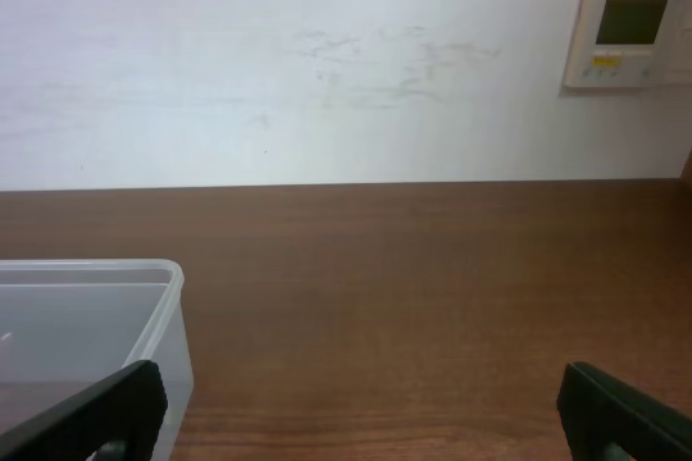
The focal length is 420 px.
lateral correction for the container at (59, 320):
left
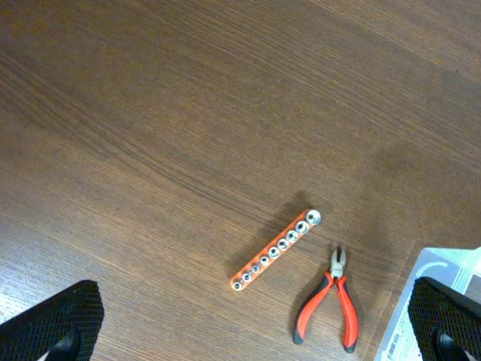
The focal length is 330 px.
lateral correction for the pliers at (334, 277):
right
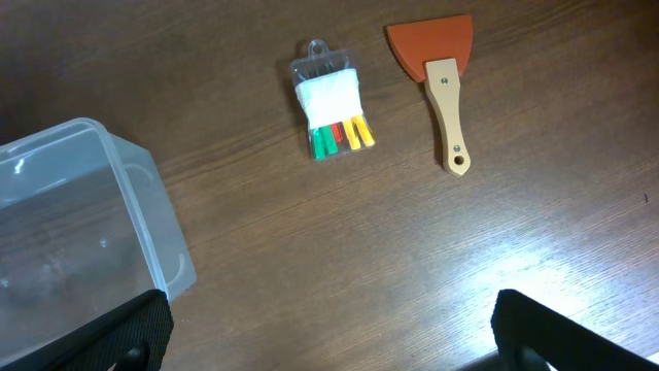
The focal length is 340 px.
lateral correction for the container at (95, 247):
left
